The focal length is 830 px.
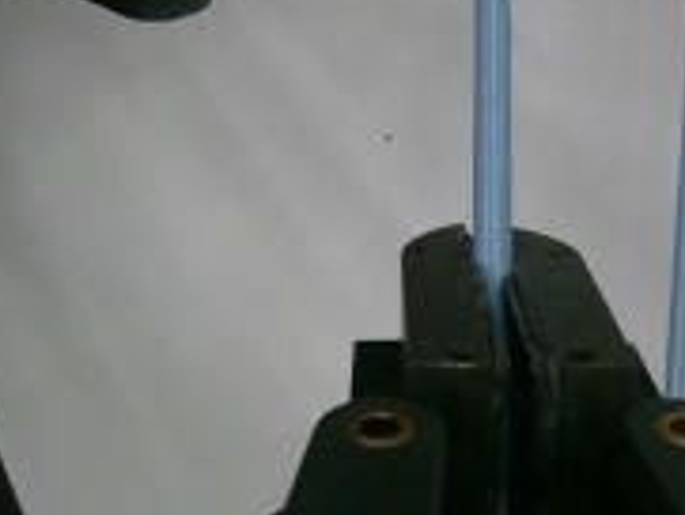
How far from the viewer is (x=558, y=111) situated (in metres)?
0.244

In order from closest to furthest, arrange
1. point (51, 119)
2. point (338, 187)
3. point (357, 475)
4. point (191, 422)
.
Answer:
1. point (357, 475)
2. point (191, 422)
3. point (338, 187)
4. point (51, 119)

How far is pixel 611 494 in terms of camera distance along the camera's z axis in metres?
0.074

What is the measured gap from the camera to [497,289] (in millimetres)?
99

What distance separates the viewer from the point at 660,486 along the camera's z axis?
0.205 ft

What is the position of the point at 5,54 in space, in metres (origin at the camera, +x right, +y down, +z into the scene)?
(-0.116, -0.070, 0.294)

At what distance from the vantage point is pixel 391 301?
0.228m

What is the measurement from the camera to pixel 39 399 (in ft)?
0.769

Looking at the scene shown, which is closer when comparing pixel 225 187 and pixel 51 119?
pixel 225 187

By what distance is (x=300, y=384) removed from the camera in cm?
22.2

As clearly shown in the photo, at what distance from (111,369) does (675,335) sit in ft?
0.501

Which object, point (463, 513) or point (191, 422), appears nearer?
point (463, 513)

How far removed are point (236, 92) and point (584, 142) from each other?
11.2 cm

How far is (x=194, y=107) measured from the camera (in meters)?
0.269

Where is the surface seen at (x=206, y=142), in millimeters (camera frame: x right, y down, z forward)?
(-42, -36, 263)

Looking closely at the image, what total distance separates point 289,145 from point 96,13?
95mm

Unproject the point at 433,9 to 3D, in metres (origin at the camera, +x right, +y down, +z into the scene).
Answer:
(0.031, -0.082, 0.270)

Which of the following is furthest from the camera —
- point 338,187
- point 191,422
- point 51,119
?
point 51,119

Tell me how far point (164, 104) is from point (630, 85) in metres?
0.148

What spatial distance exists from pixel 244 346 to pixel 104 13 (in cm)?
14.0

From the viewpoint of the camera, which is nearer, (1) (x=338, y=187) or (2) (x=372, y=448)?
(2) (x=372, y=448)

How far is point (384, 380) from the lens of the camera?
0.282 feet

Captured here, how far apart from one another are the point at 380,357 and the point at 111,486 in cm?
15.3
